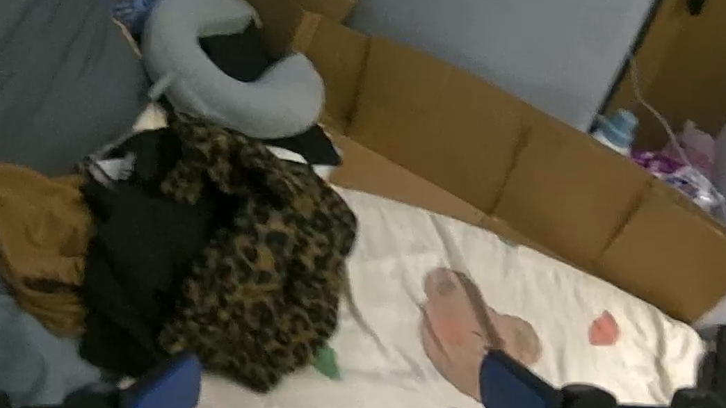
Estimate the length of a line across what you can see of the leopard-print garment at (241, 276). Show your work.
Actual size ≈ 22.9 cm
Edges: (221, 373), (268, 149)
Size in pixels = sqrt((268 - 221)^2 + (373 - 149)^2) = 229 px
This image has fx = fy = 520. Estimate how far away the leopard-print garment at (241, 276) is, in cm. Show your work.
Distance from the camera = focal length * actual size / size in pixels = 520 * 22.9 / 229 = 52.0 cm
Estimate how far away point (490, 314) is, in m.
0.65
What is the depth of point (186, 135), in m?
0.49
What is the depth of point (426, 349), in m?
0.61
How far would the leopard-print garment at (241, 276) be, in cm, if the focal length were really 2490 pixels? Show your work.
Distance from the camera = focal length * actual size / size in pixels = 2490 * 22.9 / 229 = 249.0 cm
